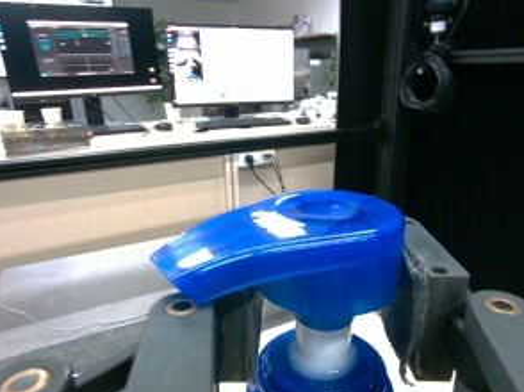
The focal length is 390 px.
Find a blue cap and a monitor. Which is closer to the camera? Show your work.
Blue cap: at (309, 245), depth: about 7.3 cm
Monitor: at (229, 61), depth: about 180.2 cm
Compare the depths: 7.3 < 180.2
Closer to the camera: blue cap
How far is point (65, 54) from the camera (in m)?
1.586
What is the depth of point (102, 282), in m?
1.946
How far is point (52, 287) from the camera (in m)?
1.893
